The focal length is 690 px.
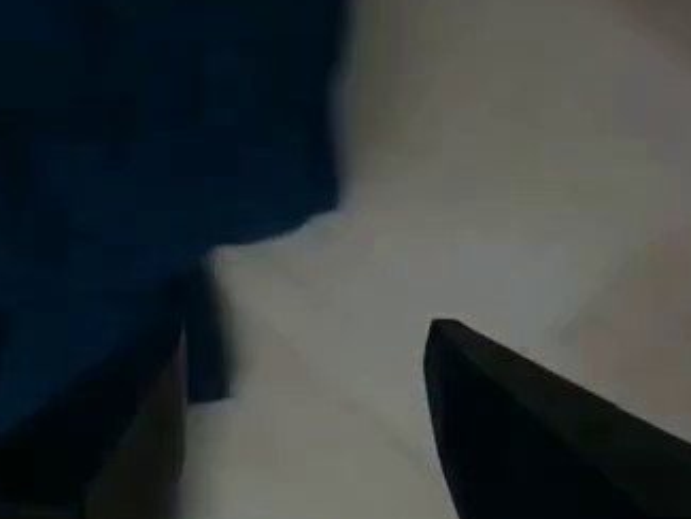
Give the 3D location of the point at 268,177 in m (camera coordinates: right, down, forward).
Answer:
(-0.019, -0.020, 0.166)

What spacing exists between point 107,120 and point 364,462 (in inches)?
4.56

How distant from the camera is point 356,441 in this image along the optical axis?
0.641 ft

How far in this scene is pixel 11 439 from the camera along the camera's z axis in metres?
0.064

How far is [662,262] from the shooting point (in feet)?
0.548

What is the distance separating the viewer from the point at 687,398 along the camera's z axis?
17.7 centimetres

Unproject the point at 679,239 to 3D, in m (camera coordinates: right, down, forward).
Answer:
(0.073, -0.005, 0.165)

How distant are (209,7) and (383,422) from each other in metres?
0.116

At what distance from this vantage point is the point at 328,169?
0.167 m

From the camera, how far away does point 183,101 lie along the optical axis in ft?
0.523

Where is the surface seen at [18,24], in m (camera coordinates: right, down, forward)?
(-0.079, -0.057, 0.155)

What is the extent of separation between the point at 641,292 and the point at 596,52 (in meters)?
0.056

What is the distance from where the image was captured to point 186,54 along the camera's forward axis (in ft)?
0.511

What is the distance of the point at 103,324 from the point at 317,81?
8.8 cm

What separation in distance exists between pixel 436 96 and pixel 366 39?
0.021 meters

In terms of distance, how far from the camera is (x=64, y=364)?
18.8 cm

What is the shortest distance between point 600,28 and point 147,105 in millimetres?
102

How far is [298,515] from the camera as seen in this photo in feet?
0.679
